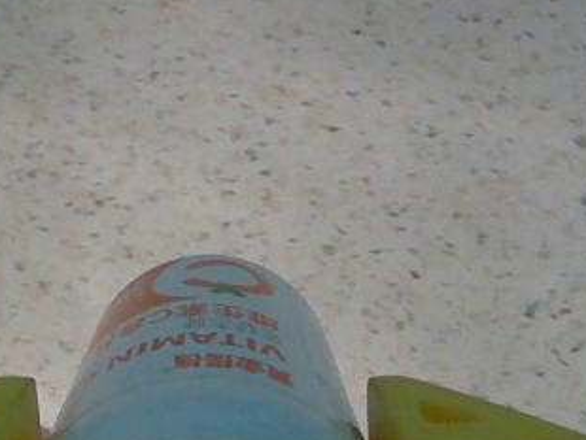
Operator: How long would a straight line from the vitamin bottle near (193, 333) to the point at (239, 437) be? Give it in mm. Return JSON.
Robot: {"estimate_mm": 24}
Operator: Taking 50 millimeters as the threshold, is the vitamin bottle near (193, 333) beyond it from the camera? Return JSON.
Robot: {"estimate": true}
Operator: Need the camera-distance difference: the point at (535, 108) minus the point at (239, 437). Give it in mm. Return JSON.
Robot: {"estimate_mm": 156}
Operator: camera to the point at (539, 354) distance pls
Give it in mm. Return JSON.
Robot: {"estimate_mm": 239}
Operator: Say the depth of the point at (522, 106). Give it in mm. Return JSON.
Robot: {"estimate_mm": 233}
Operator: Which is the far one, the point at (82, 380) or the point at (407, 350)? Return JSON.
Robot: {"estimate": "point at (407, 350)"}
